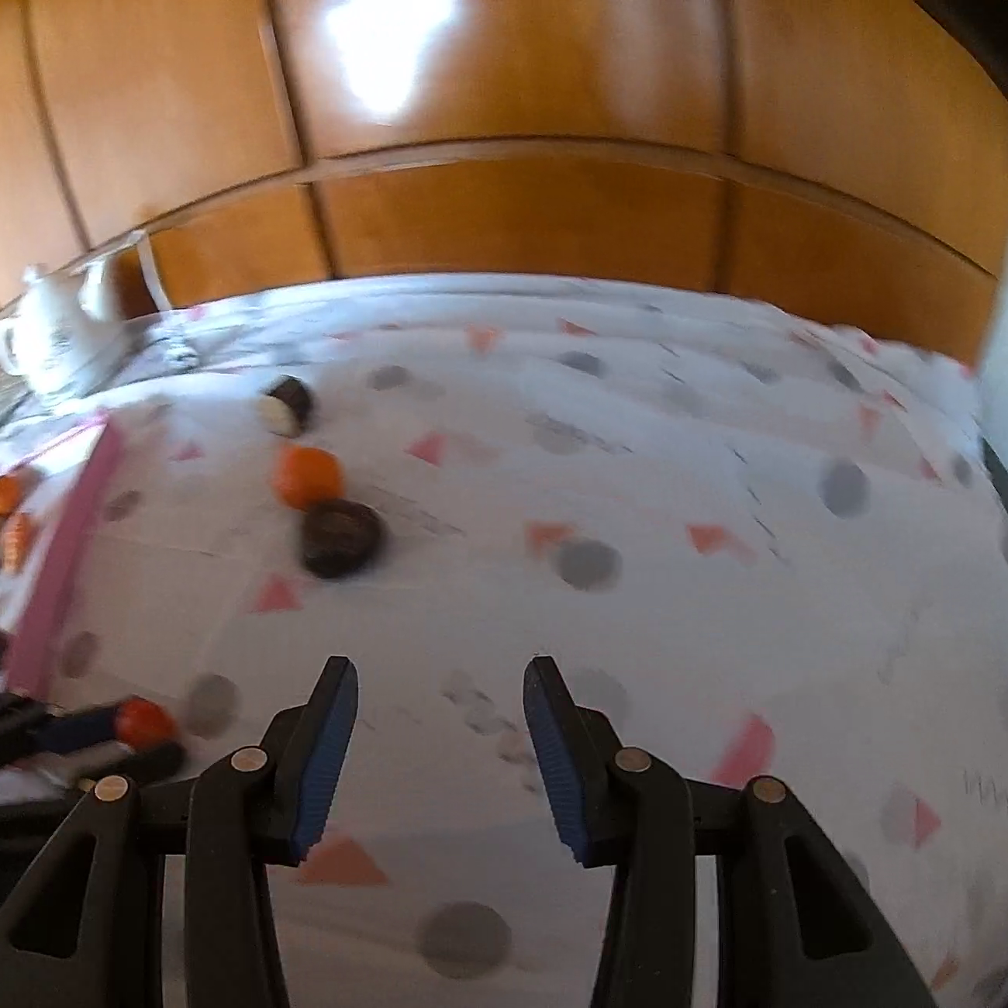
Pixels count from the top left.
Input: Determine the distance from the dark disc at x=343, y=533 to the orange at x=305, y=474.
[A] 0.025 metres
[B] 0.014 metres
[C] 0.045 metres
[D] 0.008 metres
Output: [C]
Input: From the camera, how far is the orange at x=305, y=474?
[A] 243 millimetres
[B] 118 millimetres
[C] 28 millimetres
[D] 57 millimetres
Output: [A]
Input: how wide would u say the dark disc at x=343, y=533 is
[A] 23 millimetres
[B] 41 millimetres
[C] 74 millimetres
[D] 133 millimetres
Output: [B]
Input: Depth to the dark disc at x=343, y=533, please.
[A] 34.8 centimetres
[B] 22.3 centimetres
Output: [B]
